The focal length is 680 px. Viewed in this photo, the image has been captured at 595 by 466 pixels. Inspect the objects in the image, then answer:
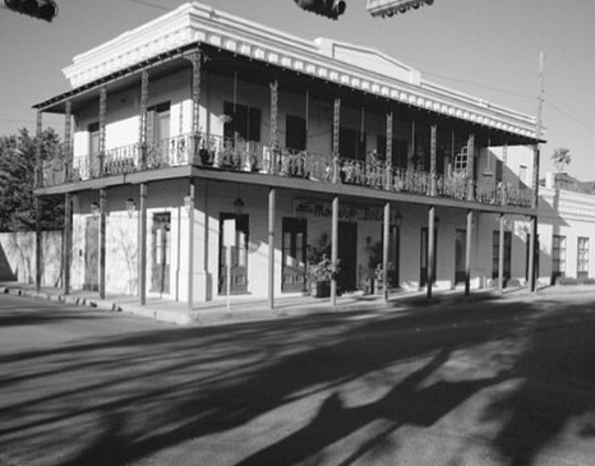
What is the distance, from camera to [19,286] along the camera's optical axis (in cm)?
2701

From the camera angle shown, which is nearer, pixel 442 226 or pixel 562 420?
pixel 562 420

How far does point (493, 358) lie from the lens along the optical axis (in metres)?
11.7

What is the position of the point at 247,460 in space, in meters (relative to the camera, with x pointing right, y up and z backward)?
(-0.42, -1.88, -5.84)

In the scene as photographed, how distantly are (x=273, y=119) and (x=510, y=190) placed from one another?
15692 millimetres

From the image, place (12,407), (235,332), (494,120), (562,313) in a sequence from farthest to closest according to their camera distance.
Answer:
(494,120) > (562,313) > (235,332) > (12,407)

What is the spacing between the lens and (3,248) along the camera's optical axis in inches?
1306

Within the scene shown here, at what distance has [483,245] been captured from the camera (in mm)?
32115

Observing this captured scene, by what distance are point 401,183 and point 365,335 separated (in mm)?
11572

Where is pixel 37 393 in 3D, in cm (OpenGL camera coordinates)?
(-306, -188, -816)

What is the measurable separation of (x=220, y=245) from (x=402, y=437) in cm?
1424

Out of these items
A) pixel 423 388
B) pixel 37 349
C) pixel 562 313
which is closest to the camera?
pixel 423 388

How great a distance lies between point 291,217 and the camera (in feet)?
76.0

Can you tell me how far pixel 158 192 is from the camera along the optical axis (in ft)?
71.6

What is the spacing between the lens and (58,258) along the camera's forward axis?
1116 inches

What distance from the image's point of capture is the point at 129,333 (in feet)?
46.1

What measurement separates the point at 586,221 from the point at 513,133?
12.2 m

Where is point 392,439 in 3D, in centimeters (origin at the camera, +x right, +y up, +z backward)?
(89, -193, -659)

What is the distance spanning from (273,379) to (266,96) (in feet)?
48.3

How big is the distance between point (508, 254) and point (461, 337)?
69.1ft

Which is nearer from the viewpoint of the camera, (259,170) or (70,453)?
(70,453)

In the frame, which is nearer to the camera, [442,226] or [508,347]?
[508,347]

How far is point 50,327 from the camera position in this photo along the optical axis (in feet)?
48.4
